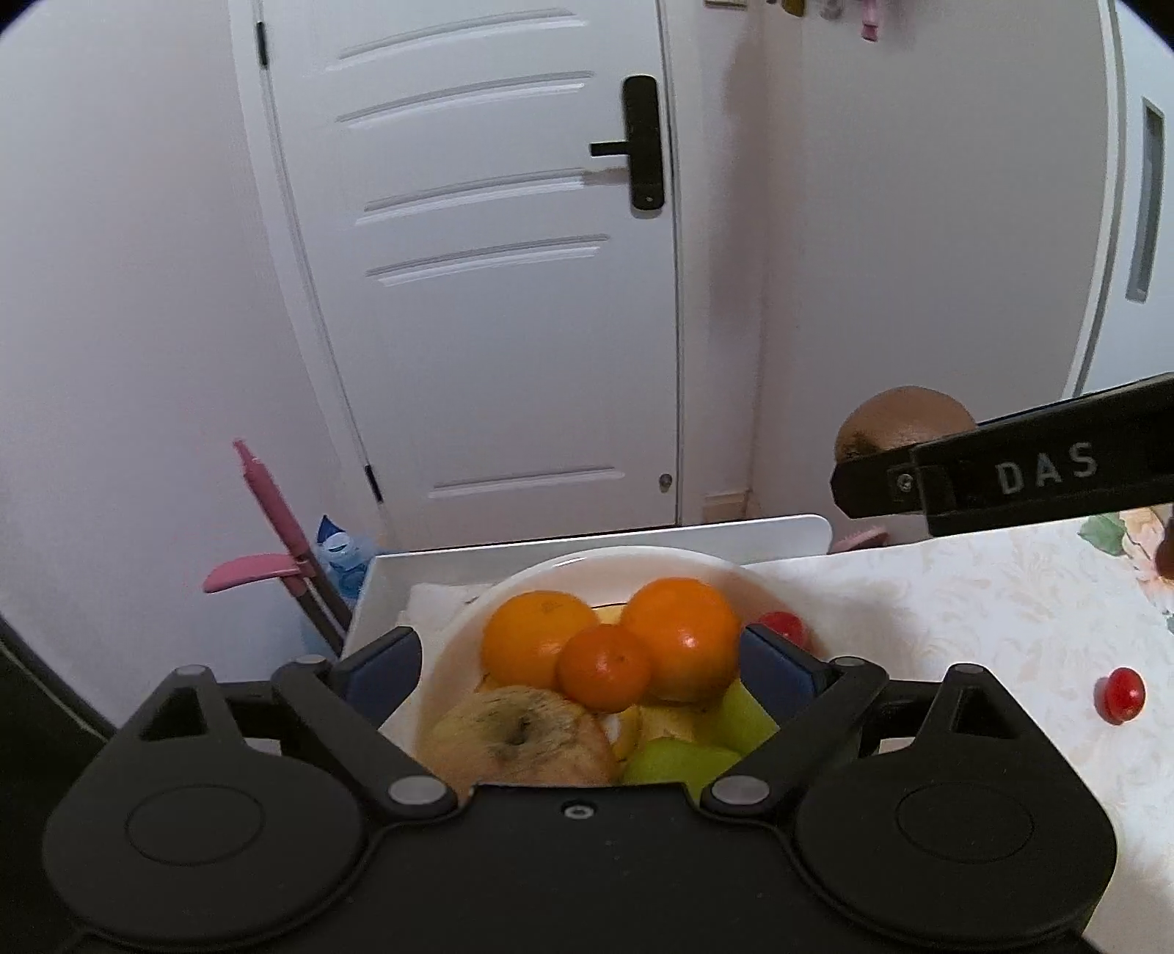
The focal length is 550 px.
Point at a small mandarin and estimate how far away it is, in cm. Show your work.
Position in the image: (602, 666)
Edges: (566, 644), (645, 692)
Size in pixels = √((645 − 566)² + (692 − 644)²) = 92 px
True size ≈ 3.8 cm
Depth = focal length × true size ÷ size in pixels = 550 × 3.8 ÷ 92 = 22.7 cm
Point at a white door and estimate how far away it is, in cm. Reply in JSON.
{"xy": [478, 257], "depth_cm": 99.4}
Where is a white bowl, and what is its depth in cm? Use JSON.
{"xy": [660, 561], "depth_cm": 29.2}
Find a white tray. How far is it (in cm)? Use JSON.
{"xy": [602, 539], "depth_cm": 30.1}
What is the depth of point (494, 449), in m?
1.289
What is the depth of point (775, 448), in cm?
117.1
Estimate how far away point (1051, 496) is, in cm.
7.6
